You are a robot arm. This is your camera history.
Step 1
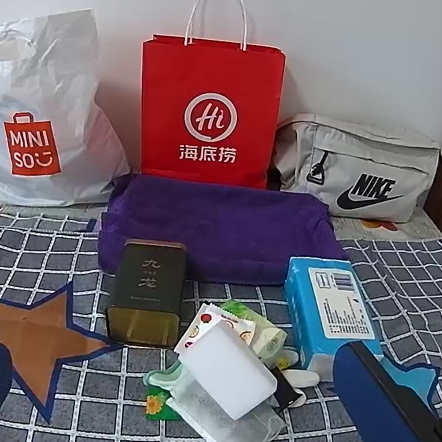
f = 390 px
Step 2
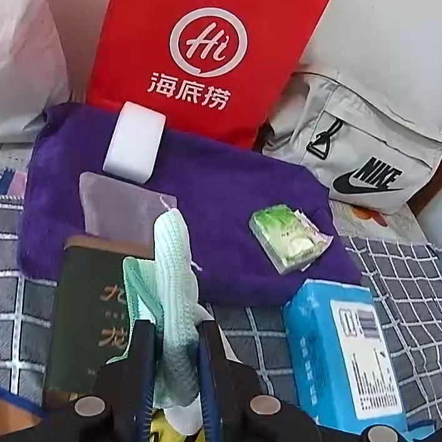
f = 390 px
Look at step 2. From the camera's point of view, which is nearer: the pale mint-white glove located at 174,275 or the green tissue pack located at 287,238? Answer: pale mint-white glove
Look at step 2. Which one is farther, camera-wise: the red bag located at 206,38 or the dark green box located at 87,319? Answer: red bag
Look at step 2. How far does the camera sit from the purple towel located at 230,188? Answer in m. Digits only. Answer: 0.476
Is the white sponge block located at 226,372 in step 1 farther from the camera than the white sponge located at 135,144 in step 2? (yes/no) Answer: no
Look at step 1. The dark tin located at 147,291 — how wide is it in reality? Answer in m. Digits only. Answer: 0.080
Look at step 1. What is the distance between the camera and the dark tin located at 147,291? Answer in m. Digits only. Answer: 0.415
